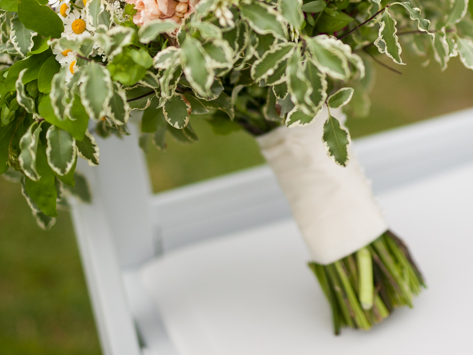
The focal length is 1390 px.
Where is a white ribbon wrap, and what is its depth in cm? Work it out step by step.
Position in the image: (323, 192)
Endpoints: (282, 128), (357, 250)
Size in the image = √((357 − 282)² + (250 − 128)²) = 143 px
True size ≈ 11.6 cm
Depth = focal length × true size ÷ size in the image = 1390 × 11.6 ÷ 143 = 112.8 cm
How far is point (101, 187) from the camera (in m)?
1.241
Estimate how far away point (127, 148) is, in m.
1.248
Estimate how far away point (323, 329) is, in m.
1.172
